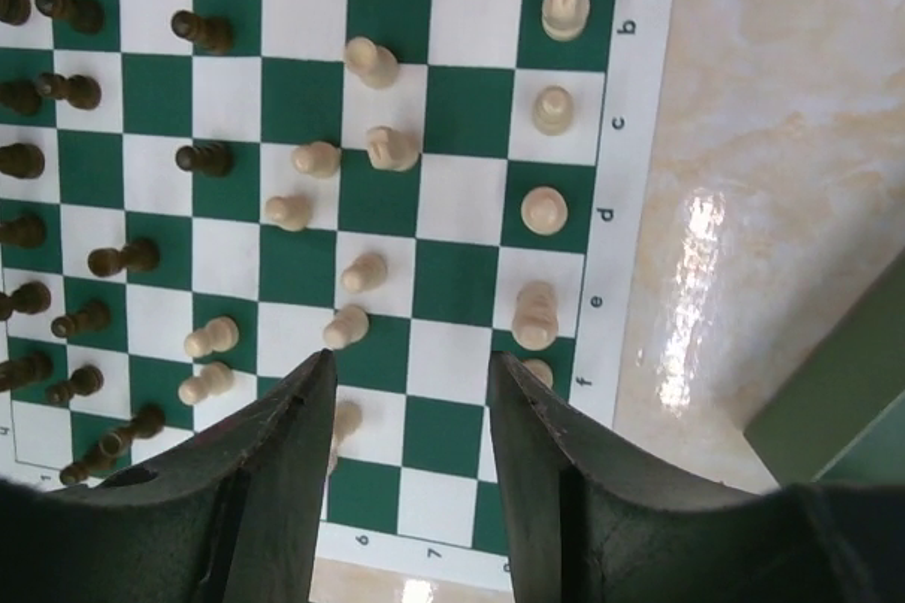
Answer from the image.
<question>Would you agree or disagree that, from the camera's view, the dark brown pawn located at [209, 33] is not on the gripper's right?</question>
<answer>agree</answer>
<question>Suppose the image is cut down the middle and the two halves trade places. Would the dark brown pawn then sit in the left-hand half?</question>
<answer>no</answer>
